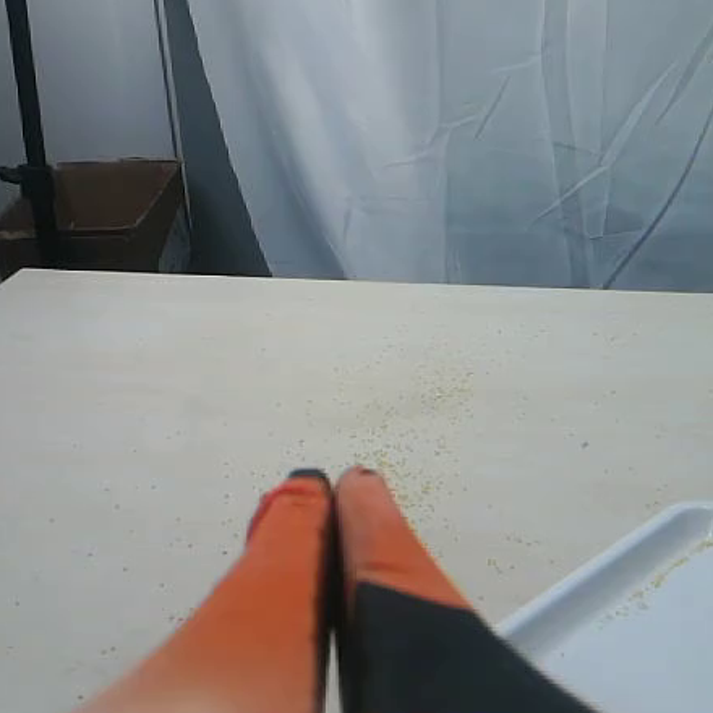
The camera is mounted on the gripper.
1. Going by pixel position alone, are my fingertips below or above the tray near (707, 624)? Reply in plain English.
In the image, the fingertips are above the tray near (707, 624).
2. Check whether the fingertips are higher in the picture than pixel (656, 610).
Yes.
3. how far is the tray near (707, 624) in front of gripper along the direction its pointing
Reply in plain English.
The forward distance from the fingertips along the approach axis to the tray near (707, 624) is 7.0 in.
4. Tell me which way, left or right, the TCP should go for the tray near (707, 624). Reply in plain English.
Aligning the TCP with the tray near (707, 624) requires a shift to the right.
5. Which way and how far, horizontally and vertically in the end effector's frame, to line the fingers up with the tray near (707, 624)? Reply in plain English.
Aligning the claw with the tray near (707, 624) in the gripper's frame takes 6.4 in right and 7.0 in down.
